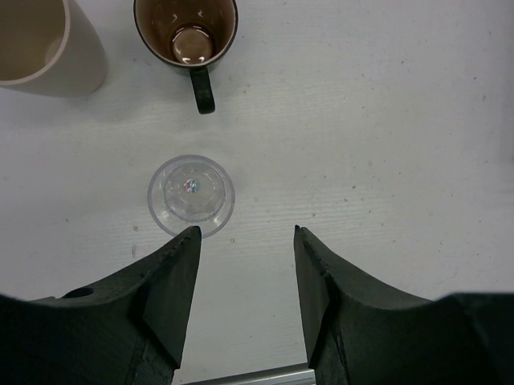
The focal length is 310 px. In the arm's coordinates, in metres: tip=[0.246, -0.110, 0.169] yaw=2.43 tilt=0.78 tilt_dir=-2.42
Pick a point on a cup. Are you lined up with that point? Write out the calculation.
Cup: pixel (189, 34)
Going straight down, the gripper lands at: (229, 208)
Offset right in the image ≈ -0.035 m
Offset up in the image ≈ 0.157 m
Image right, in the arm's axes = (cos(yaw), sin(yaw)) = (cos(2.43), sin(2.43)) = (-0.757, 0.653)
Image up, in the arm's axes = (-sin(yaw), cos(yaw)) = (-0.653, -0.757)
Move = offset right × image right + offset up × image up = -0.035 × (-0.757, 0.653) + 0.157 × (-0.653, -0.757) = (-0.076, -0.142) m
Target = tip + move = (0.246, -0.110) + (-0.076, -0.142) = (0.170, -0.252) m
Distance to move = √((-0.076)² + (-0.142)²) = 0.161 m
Lined up (within 0.02 m)? 0.161 ≥ 0.02, so no
